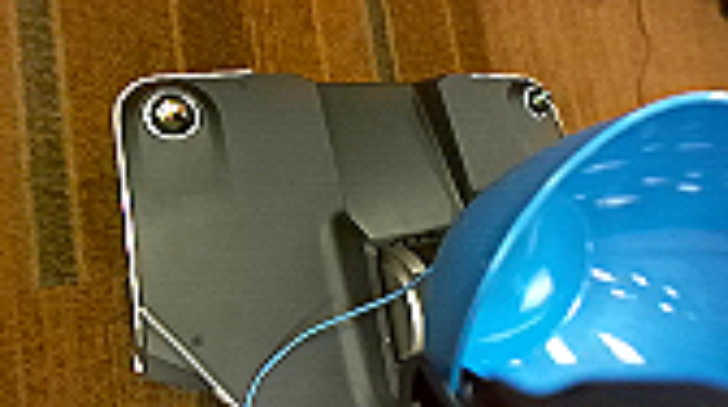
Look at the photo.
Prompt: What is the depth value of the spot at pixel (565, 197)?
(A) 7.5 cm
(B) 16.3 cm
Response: (B) 16.3 cm

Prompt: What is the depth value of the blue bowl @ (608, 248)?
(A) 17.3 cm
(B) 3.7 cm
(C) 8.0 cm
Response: (A) 17.3 cm

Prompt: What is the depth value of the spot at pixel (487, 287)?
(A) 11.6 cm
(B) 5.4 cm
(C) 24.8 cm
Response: (A) 11.6 cm

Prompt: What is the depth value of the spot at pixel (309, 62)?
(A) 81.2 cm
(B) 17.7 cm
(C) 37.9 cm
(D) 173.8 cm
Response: (A) 81.2 cm

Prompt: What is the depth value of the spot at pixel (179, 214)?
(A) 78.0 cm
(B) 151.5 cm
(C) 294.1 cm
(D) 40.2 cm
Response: (D) 40.2 cm

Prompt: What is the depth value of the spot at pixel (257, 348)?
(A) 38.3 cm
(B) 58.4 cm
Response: (A) 38.3 cm

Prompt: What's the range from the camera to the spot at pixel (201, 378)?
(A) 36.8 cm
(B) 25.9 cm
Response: (A) 36.8 cm

